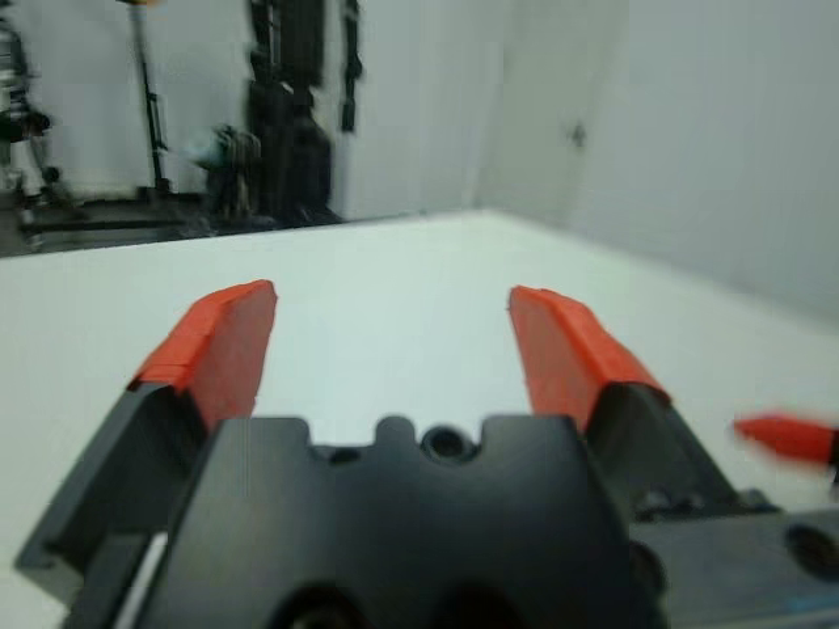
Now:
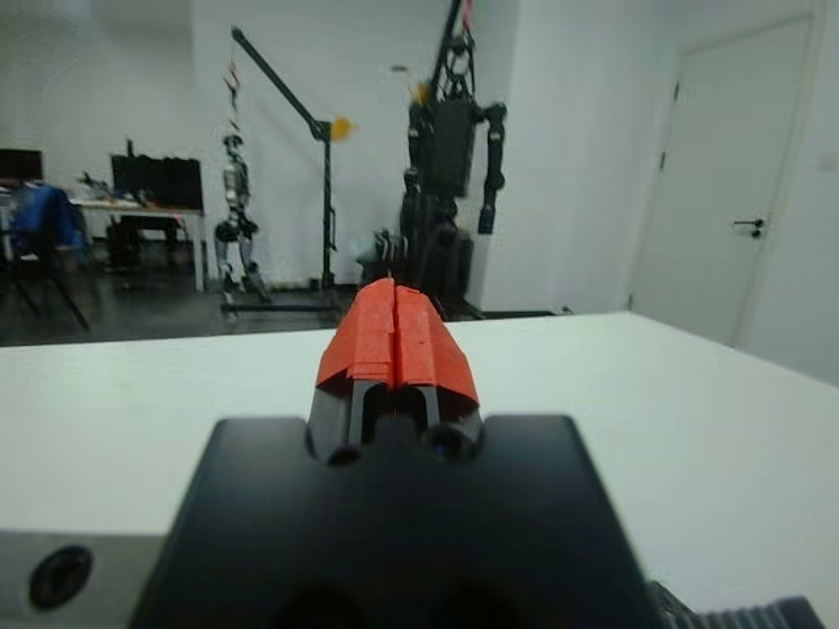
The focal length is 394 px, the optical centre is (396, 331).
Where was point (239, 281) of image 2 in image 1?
[36, 192]
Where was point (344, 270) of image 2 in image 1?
[181, 175]
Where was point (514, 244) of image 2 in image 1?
[374, 147]
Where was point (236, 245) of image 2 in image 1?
[25, 145]
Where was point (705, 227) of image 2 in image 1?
[542, 134]
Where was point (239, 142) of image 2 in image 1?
[6, 3]
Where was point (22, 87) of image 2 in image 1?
out of view
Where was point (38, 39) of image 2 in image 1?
out of view
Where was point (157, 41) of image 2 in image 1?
out of view
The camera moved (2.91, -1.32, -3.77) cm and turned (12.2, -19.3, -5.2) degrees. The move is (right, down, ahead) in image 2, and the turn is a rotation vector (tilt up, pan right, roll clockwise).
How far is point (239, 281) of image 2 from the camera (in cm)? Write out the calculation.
In image 1: (36, 192)
Lens distortion: small
With the camera's turn undone = (36, 192) rotated by (-12.2, 19.3, 5.2) degrees = (245, 279)
Parallax in x = 245 − 239 = 6 px, too small to triangulate
Depth ≈ 231.7 cm
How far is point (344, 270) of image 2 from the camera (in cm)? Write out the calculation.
In image 1: (181, 175)
Lens distortion: small
With the camera's turn undone = (181, 175) rotated by (-12.2, 19.3, 5.2) degrees = (347, 267)
Parallax in x = 347 − 344 = 3 px, too small to triangulate
Depth ≈ 279.9 cm
